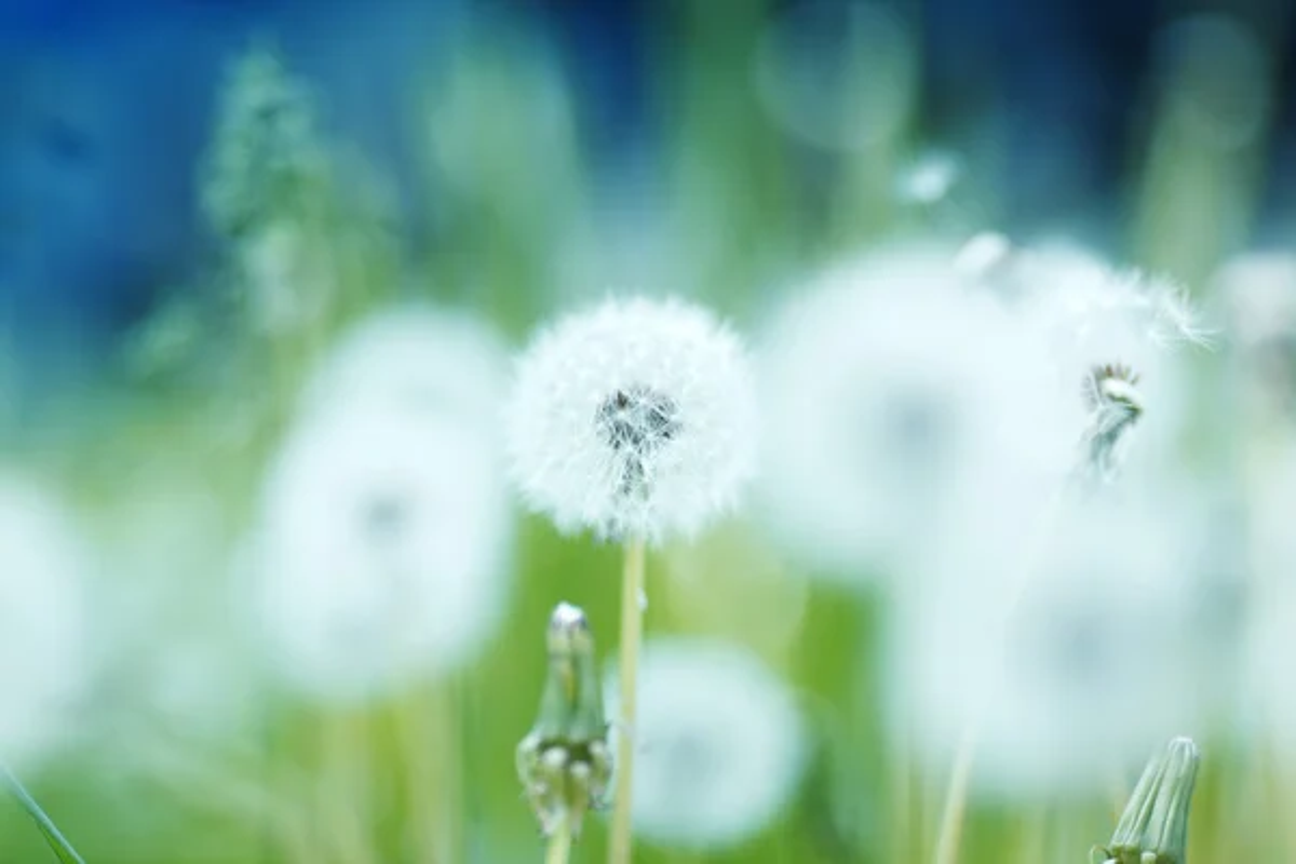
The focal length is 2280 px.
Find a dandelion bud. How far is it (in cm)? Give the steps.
Position in the image: (567, 729)
Endpoints: (551, 832), (573, 608)
Apparent size = sqrt((573 - 551)^2 + (832 - 608)^2) = 225 px
True size ≈ 3.5 cm
Depth = focal length * true size / apparent size = 2280 * 3.5 / 225 = 35.5 cm
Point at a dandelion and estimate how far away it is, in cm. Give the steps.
Position in the image: (633, 446)
Endpoints: (616, 860), (638, 299)
Apparent size = sqrt((638 - 616)^2 + (860 - 299)^2) = 561 px
True size ≈ 9.4 cm
Depth = focal length * true size / apparent size = 2280 * 9.4 / 561 = 38.2 cm
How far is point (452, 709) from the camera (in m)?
0.41
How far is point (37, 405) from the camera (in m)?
0.41
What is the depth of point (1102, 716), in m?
0.41
